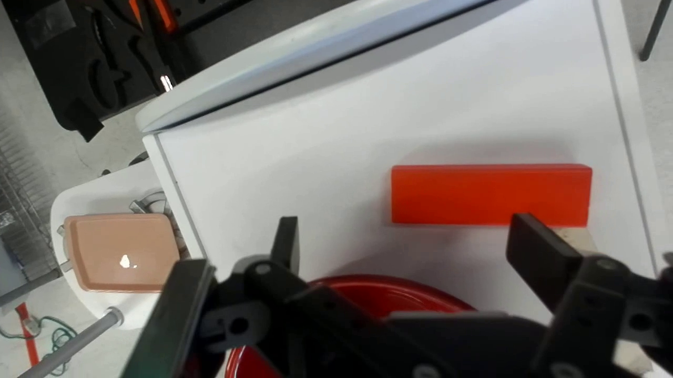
Am I right that the red-orange block at (489, 196) is wider than 6 cm? Write 1 for yes and 0 for no.
0
please estimate depth for the red-orange block at (489, 196)
In centimeters, please.
19.3
